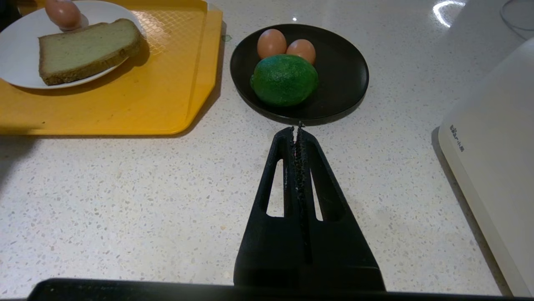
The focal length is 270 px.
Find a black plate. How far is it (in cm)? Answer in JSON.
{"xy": [342, 69], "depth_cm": 40.3}
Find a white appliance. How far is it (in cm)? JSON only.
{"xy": [486, 128], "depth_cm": 26.6}
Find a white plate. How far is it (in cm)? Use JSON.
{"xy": [34, 26], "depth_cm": 41.0}
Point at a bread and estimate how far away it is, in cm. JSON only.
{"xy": [82, 51], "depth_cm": 36.7}
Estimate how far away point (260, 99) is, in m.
0.356
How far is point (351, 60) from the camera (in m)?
0.406
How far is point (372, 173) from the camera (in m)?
0.326
